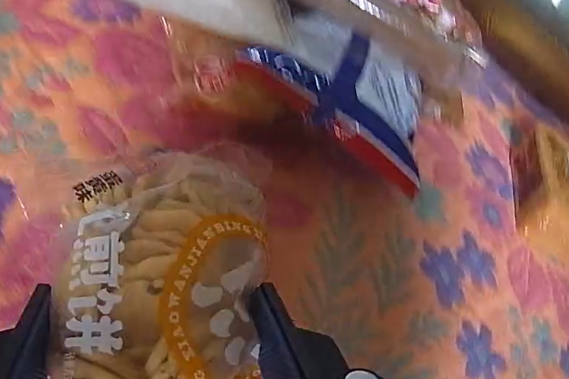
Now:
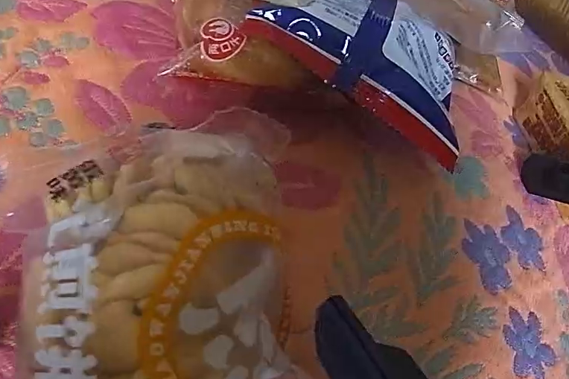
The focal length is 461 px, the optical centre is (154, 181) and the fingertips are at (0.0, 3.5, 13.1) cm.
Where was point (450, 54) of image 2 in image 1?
[416, 92]
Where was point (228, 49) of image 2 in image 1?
[219, 85]
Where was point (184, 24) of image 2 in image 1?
[178, 58]
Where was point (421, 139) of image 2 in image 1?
[386, 170]
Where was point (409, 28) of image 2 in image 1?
[380, 68]
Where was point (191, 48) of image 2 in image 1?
[186, 81]
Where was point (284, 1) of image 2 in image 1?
[270, 42]
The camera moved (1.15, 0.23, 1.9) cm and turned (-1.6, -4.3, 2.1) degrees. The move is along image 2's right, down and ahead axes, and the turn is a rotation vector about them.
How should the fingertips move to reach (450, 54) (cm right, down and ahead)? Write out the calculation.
Match in image 1: (416, 92)
Lens distortion: too large to triangulate
Depth: about 16.3 cm
Right of the camera: about 12.7 cm
Down from the camera: about -5.4 cm
Offset = (right, down, depth) - fingertips = (12.7, -5.4, 16.3) - (0.0, 3.5, 13.1) = (12.7, -8.9, 3.2) cm
Would the fingertips close on that exact spot? no
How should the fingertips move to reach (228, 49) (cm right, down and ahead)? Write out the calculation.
Match in image 1: (219, 85)
Lens distortion: small
Corrected for the turn = (219, 85) rotated by (1.6, 4.3, -2.1) degrees = (251, 67)
Shift in x = 251 - 228 = 23 px
Pixels from centre = 251 - 154 = 97 px
Depth = (focal length * move right - pixels from centre * move ahead) / shift = (461 * 1.15 - 97 * 1.9) / 23 = (530.15 - 184.3) / 23 = 345.85 / 23 = 15.0 cm
Right of the camera = (x - centre x) * depth / focal length = (228 - 154) * 15.0 / 461 = 2.4 cm
Down from the camera = (y - centre y) * depth / focal length = (49 - 181) * 15.0 / 461 = -4.3 cm
Offset = (right, down, depth) - fingertips = (2.4, -4.3, 15.0) - (0.0, 3.5, 13.1) = (2.4, -7.8, 1.9) cm
Would the fingertips close on that exact spot? no
